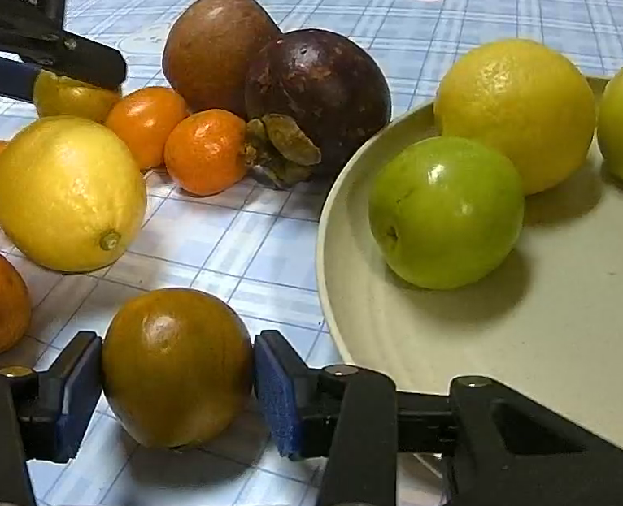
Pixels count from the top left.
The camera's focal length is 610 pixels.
> Okay, the brownish-orange fruit at pixel (176, 366) versus the spot at pixel (27, 170): which one's closer to the camera?
The brownish-orange fruit at pixel (176, 366)
> In three-dimensional space, how far apart are the large lemon at pixel (70, 192) and the spot at pixel (620, 123)? In centimetres, please. No need to be exact. Say it as you would aloud.
Twenty centimetres
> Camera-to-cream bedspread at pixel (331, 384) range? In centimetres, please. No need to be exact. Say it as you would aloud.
No cream bedspread in view
